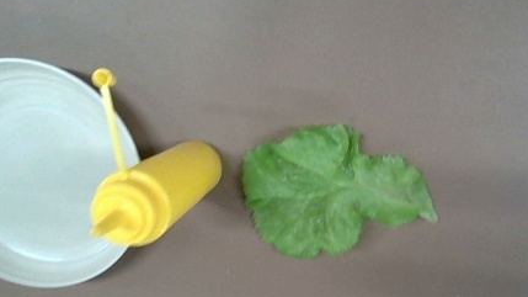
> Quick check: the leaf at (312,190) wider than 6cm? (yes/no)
Yes.
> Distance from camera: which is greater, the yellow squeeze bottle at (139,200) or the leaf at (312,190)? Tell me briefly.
the leaf
